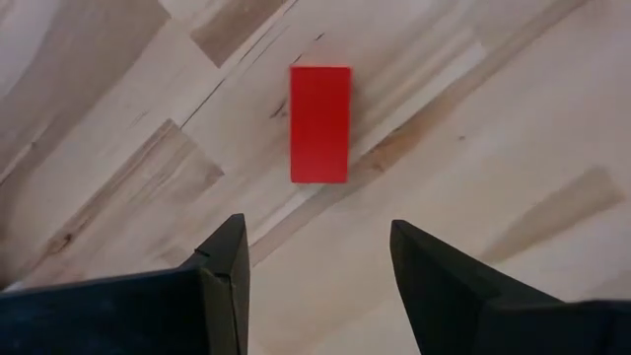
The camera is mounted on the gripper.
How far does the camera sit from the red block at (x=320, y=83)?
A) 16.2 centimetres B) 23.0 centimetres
A

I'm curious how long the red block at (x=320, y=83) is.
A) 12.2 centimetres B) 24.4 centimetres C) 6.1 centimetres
C

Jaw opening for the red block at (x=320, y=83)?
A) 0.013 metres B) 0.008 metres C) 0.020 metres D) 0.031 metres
D

